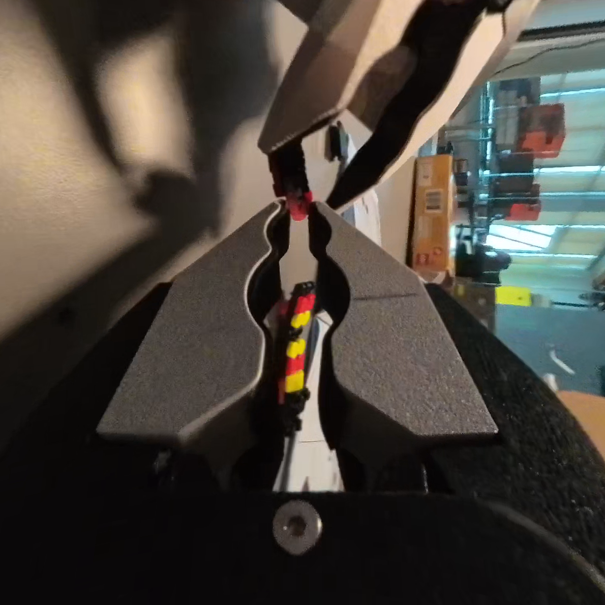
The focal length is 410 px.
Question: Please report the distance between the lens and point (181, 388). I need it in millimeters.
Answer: 75 mm

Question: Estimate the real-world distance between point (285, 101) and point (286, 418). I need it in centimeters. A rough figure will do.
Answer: 15 cm

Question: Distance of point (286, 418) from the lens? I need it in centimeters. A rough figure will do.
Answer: 21 cm

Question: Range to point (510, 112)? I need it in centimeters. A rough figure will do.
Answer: 331 cm

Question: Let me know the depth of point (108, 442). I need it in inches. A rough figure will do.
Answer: 3 in

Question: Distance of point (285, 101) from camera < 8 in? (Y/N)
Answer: Y

